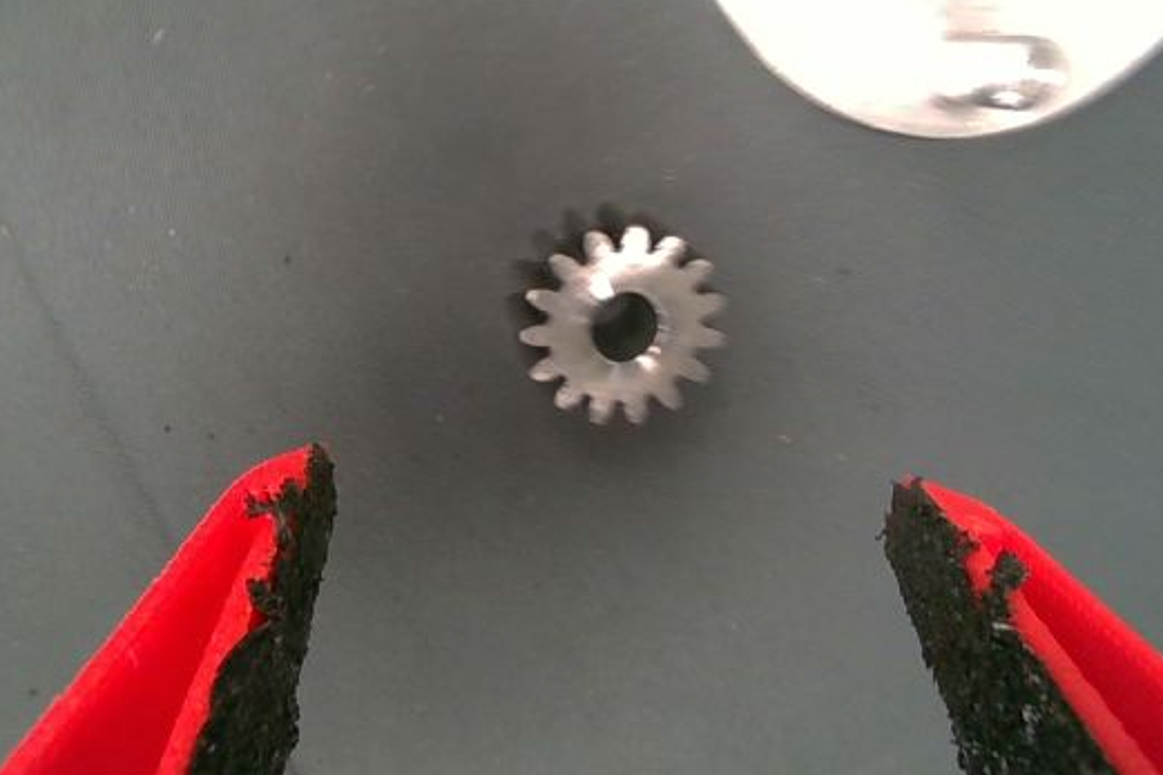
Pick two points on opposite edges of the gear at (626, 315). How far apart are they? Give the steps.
True span: about 3.6 cm
Opposite edges: (587, 400), (663, 238)
Span in the image = sqrt((663 - 587)^2 + (400 - 238)^2) = 179 px
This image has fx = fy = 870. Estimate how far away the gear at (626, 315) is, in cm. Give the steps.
Depth = focal length * true span / span in the image = 870 * 3.6 / 179 = 17.5 cm
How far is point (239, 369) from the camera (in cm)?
18.8
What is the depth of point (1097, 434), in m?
0.227
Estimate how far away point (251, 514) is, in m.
0.083
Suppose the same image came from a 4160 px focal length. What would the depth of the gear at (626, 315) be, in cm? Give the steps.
Depth = focal length * true span / span in the image = 4160 * 3.6 / 179 = 83.7 cm
